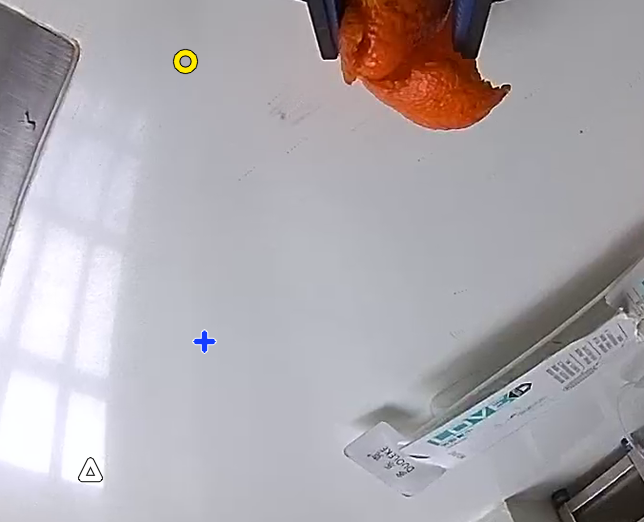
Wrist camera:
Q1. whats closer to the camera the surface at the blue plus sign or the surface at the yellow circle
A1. the surface at the yellow circle

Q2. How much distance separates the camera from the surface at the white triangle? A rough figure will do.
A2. ~26 cm

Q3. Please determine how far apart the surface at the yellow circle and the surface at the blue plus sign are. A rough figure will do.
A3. ~11 cm

